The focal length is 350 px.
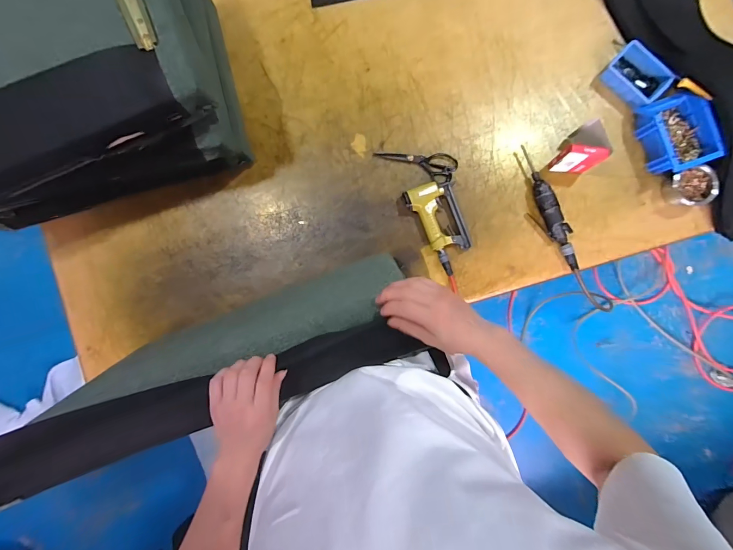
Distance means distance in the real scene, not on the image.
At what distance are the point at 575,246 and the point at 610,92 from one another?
1.321 ft

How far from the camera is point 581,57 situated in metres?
0.894

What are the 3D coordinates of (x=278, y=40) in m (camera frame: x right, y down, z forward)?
(-0.243, -0.648, 0.954)

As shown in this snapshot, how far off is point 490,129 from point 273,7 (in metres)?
0.684

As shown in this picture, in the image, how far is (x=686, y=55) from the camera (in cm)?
82.1

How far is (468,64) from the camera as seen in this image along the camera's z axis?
0.928 metres

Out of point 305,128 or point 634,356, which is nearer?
point 305,128

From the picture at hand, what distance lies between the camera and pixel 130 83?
2.139ft

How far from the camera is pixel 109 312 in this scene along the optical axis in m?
0.973

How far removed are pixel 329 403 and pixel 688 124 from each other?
1.073 m

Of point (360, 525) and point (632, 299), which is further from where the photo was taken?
point (632, 299)

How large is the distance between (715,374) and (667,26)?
4.390 ft

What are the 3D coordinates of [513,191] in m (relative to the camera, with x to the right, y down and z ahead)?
(0.386, -0.220, 0.908)

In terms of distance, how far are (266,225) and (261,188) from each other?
0.103m

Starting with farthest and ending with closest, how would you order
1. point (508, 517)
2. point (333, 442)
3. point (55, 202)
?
point (55, 202), point (333, 442), point (508, 517)

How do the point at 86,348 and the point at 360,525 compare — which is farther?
the point at 86,348

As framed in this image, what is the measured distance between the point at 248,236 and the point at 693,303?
67.29 inches

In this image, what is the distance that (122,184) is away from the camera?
2.991ft

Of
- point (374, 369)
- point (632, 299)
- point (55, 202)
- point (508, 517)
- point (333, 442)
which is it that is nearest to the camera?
point (508, 517)

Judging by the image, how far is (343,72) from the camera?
936 millimetres

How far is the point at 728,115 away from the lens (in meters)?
0.796

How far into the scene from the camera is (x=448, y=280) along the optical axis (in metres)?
0.912

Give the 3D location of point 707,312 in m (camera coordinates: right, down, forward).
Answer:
(1.370, 0.152, 1.388)
